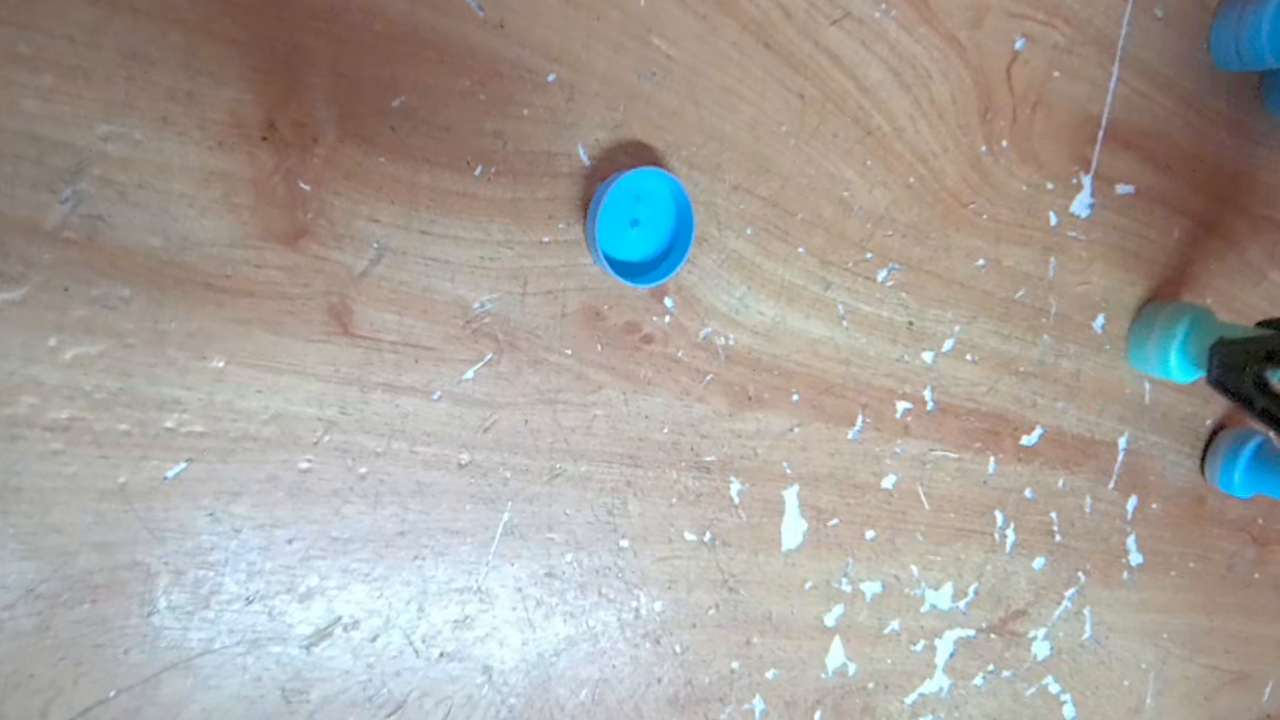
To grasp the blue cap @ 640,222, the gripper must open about 27 mm.
